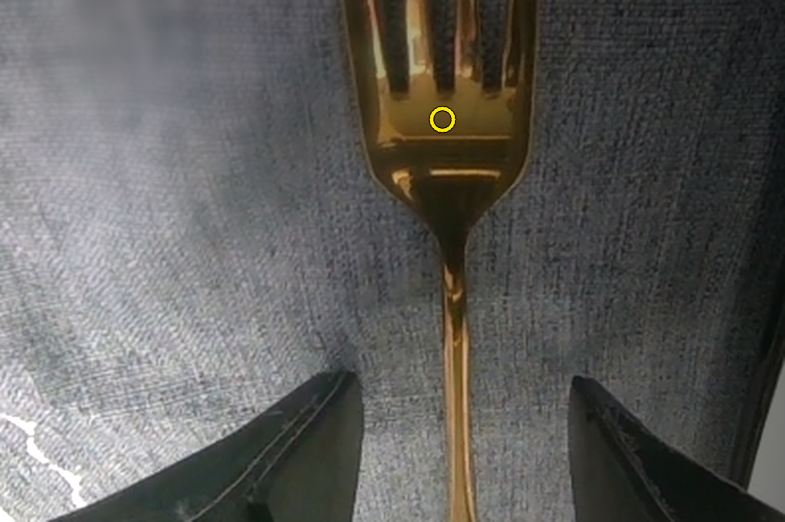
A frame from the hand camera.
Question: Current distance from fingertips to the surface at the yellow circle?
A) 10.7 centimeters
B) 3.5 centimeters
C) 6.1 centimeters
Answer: C

